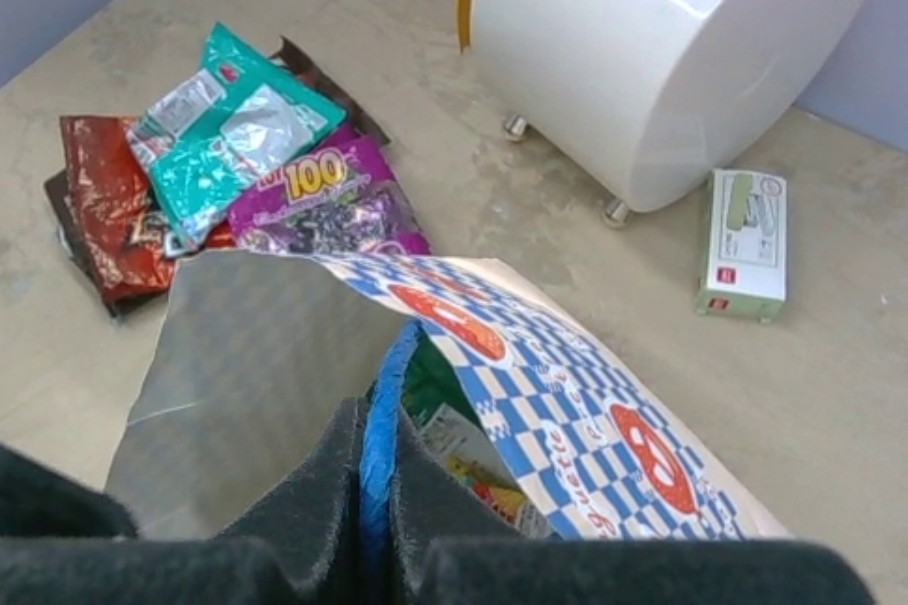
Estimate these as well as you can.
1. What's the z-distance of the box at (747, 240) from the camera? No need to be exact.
545 mm
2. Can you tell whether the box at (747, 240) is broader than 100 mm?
no
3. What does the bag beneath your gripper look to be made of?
Paper
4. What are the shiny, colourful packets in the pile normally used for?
Packaging snacks or sweets
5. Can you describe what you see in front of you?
My gripper is over an open paper bag with a blue checked pretzel pattern, with a pile of colourful snack packets, a large white rounded object and a small box on the floor around it.
